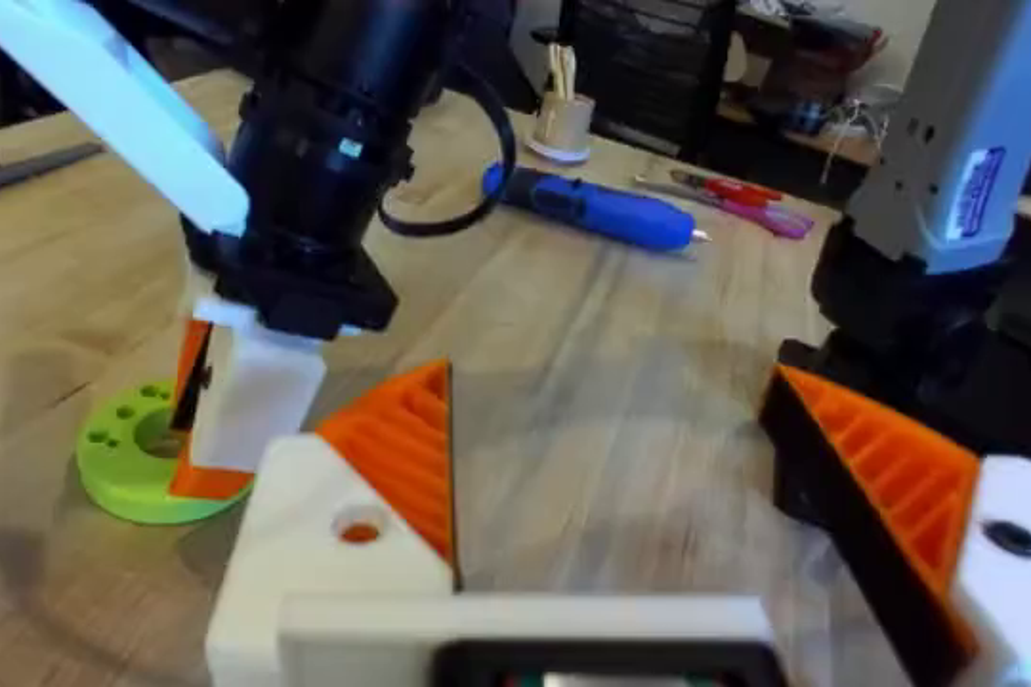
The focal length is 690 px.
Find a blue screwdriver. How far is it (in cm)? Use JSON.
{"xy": [632, 218], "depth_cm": 64.3}
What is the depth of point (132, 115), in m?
0.204
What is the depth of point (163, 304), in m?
0.465
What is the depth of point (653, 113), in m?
1.630
